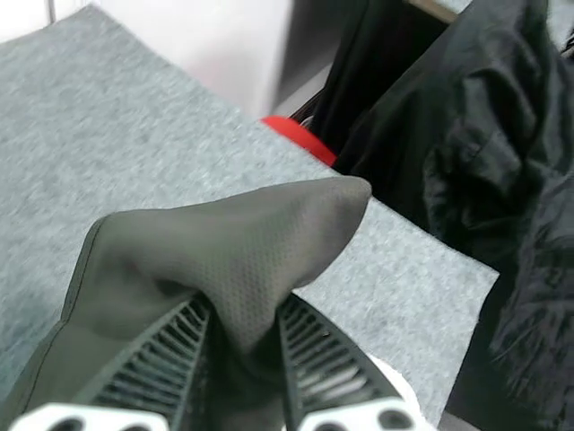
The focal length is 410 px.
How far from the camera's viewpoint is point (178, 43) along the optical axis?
0.623 meters

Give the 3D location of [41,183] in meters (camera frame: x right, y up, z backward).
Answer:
(-0.210, 0.024, -0.361)

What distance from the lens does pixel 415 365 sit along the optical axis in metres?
0.325

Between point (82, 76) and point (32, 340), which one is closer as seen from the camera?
point (32, 340)

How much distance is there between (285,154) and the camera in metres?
0.436

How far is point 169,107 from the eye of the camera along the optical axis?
1.441ft

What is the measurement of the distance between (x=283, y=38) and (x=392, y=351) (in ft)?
2.408

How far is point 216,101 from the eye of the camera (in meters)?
0.457

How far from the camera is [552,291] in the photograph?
42.5 cm

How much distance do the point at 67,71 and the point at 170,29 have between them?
0.693 ft

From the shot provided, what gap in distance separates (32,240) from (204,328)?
293 mm

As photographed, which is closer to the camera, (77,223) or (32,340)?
(32,340)

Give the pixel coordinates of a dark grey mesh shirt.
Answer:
(224, 251)

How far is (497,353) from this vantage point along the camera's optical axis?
42.4 cm

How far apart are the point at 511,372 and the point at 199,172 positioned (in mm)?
379

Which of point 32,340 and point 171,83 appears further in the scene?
point 171,83

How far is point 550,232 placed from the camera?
0.432 metres

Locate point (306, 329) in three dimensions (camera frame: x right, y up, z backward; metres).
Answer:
(0.007, -0.030, -0.103)
